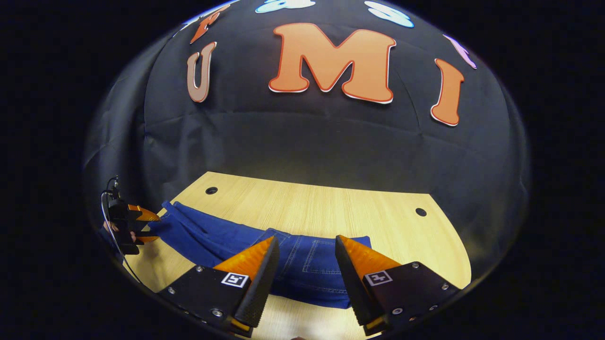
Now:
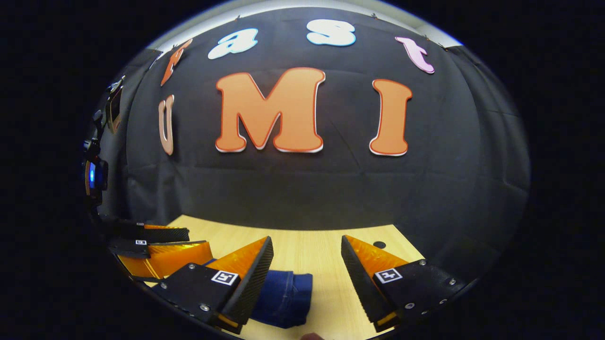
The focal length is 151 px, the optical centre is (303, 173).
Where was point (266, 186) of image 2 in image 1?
[324, 135]
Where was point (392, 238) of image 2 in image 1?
[430, 207]
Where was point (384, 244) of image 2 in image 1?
[424, 212]
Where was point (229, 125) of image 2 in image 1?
[289, 66]
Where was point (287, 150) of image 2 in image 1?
[355, 97]
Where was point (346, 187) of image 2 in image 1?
[403, 146]
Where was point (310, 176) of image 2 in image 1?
[373, 129]
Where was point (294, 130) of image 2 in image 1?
[365, 79]
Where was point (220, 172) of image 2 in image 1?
[269, 116]
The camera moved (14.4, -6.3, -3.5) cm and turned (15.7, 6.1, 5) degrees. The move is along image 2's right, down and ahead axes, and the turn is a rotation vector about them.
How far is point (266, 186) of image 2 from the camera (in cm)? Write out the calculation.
In image 1: (324, 135)
Lens distortion: too large to triangulate
Depth by eye ≈ 53.7 cm
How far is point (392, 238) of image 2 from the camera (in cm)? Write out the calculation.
In image 1: (430, 207)
Lens distortion: too large to triangulate
Depth by eye ≈ 51.0 cm
